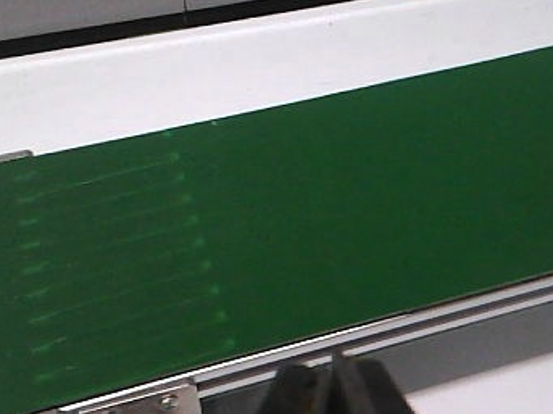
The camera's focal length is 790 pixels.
> How far does the point at (436, 242) lie from the point of view of this shot?
36.3 centimeters
> How far does the point at (550, 284) lie from the point of view of this shot?
34.9 centimeters
> How far does the point at (355, 15) lie from the point of view of this shot?
60.1 centimeters
> How far does the point at (266, 247) lie from the point of view of this shot?
36.7 centimeters
> How far does the point at (155, 310) lie from the point of view of this shot?
34.7 centimeters
> How far does the point at (276, 39) lie from the point of view of this shot?
58.5 centimeters
> Could you estimate how far the point at (315, 322) is from the camera?
33.7 centimeters
> Distance of the point at (155, 310) relative to the point at (550, 284)?
17.6 centimeters
